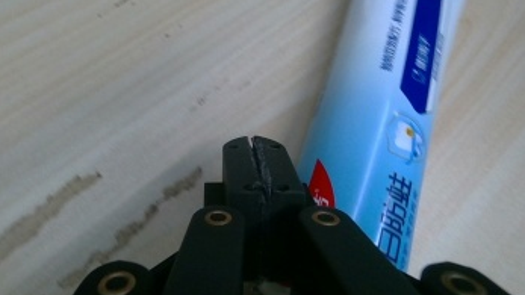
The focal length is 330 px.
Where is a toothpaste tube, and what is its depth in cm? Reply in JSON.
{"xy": [362, 167], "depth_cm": 11.0}
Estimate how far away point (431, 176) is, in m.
0.131
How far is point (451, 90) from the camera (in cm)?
14.5
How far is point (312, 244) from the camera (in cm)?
6.4
